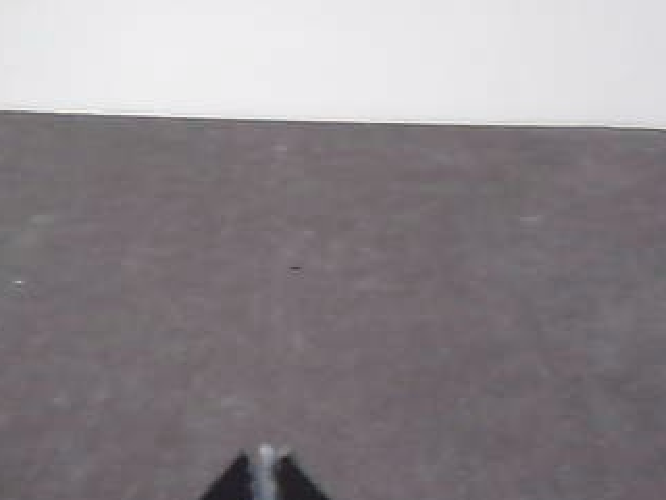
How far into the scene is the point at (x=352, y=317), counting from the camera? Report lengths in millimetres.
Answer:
Approximately 486 millimetres.
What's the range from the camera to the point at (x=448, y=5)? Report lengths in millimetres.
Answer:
Maybe 749 millimetres.
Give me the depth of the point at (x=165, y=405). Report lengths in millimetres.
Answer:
402 millimetres, roughly.
